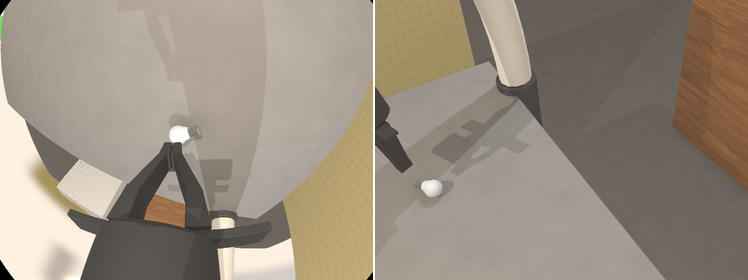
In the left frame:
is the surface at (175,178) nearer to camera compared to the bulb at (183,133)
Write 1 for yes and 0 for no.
0

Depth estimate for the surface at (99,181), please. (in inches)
59.6in

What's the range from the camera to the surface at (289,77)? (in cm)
15.1cm

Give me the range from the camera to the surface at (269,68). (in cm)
15.3cm

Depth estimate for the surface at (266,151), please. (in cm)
23.0cm

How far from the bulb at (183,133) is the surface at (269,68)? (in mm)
159mm

